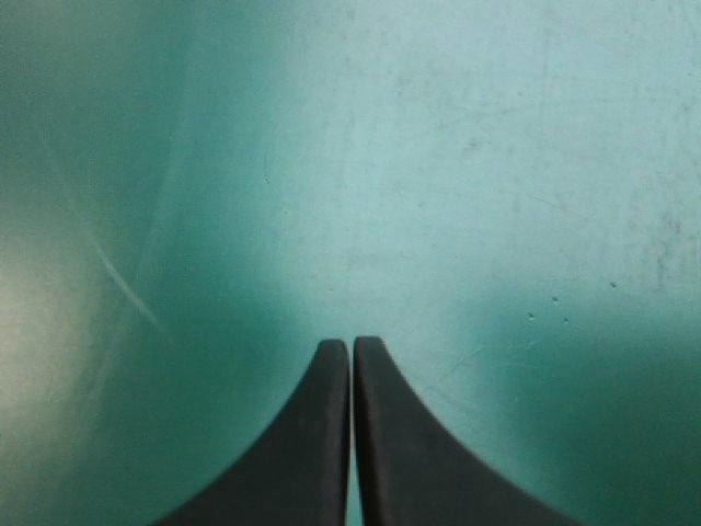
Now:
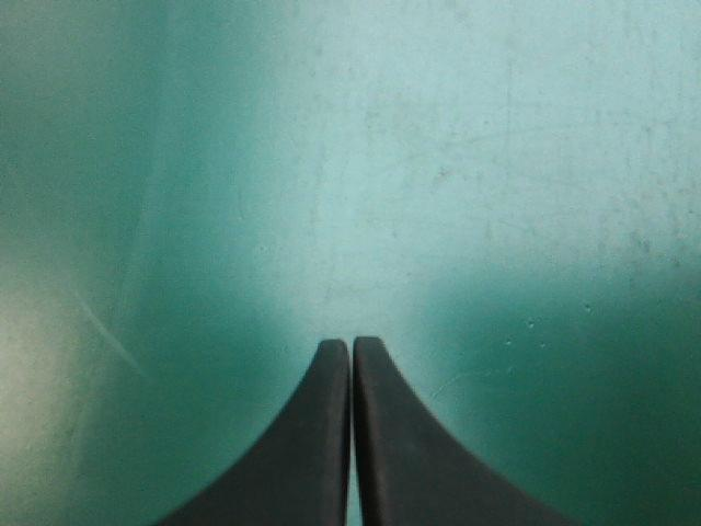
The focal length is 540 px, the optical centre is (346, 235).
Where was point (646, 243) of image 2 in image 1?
[677, 224]
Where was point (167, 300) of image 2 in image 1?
[189, 260]
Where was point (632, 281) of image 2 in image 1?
[663, 263]
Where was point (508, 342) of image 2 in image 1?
[532, 319]
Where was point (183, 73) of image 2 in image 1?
[212, 31]
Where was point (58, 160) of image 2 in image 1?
[85, 114]
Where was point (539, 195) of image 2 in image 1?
[571, 171]
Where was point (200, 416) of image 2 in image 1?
[219, 378]
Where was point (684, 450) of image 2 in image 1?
out of view
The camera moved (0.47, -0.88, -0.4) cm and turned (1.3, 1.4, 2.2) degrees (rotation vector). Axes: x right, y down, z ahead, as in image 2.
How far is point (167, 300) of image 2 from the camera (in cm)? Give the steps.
Match in image 1: (189, 260)
Lens distortion: small
Corrected for the turn = (189, 260) rotated by (-1.3, -1.4, -2.2) degrees = (176, 279)
Shift in y = 279 - 300 = -21 px
Pixels from centre = 279 - 235 = 44 px
Depth = (focal length * move down - pixels from centre * move ahead) / shift = (540 * (-0.88) - 44 * (-0.4)) / (-21) = (-475.2 - (-17.6)) / (-21) = -457.6 / (-21) = 21.8 cm
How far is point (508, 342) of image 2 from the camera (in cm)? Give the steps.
Match in image 1: (532, 319)
Lens distortion: small
Corrected for the turn = (532, 319) rotated by (-1.3, -1.4, -2.2) degrees = (521, 324)
Shift in y = 324 - 342 = -18 px
Pixels from centre = 324 - 235 = 89 px
Depth = (focal length * move down - pixels from centre * move ahead) / shift = (540 * (-0.88) - 89 * (-0.4)) / (-18) = (-475.2 - (-35.6)) / (-18) = -439.6 / (-18) = 24.4 cm
